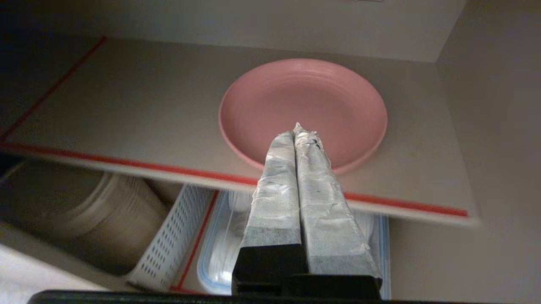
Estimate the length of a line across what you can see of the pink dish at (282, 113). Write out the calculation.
Physical size ≈ 20.3 cm
Opposite edges: (219, 109), (386, 120)
Apparent size = √((386 - 219)² + (120 - 109)²) = 167 px
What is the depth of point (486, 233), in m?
0.25
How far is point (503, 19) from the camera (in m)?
0.26
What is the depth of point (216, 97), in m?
0.40
